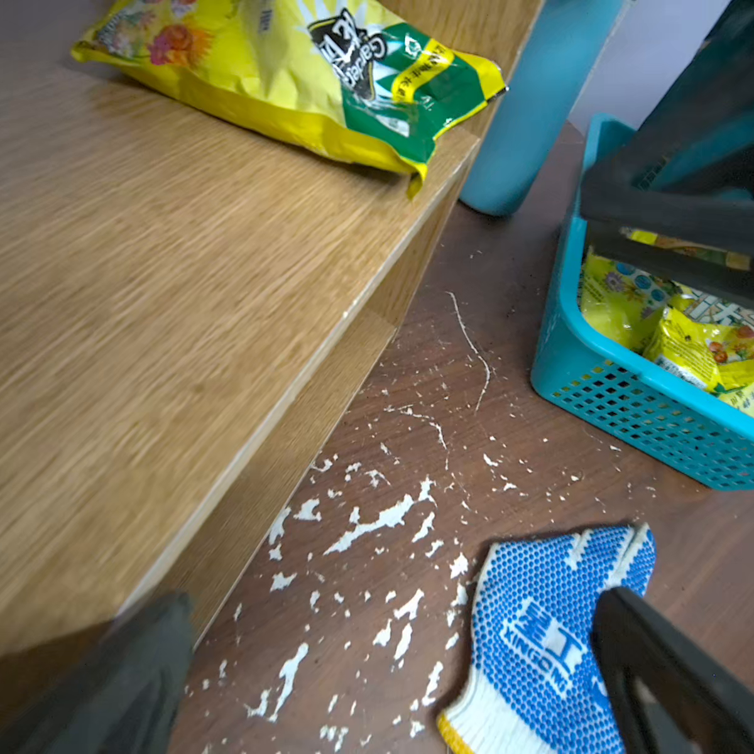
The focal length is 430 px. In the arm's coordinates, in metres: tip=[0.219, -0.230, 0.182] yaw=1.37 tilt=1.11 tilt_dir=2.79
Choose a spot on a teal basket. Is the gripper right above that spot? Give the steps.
Teal basket: pixel (600, 381)
Spot straight below the gripper: (295, 659)
Offset right in the picture ≈ 0.196 m
Offset up in the picture ≈ 0.161 m
Picture right, in the arm's axes = (cos(yaw), sin(yaw)) = (cos(1.37), sin(1.37)) = (0.199, 0.980)
Picture up, in the arm's axes = (-sin(yaw), cos(yaw)) = (-0.980, 0.199)
Move = offset right * picture right + offset up * picture up = 0.196 * (0.199, 0.980) + 0.161 * (-0.980, 0.199) = (-0.119, 0.224) m
New position = tip + move = (0.219, -0.230) + (-0.119, 0.224) = (0.100, -0.006) m
Length of the move = sqrt((-0.119)^2 + 0.224^2) = 0.254 m
Lined up (within 0.02 m)? 0.254 >= 0.02, so no
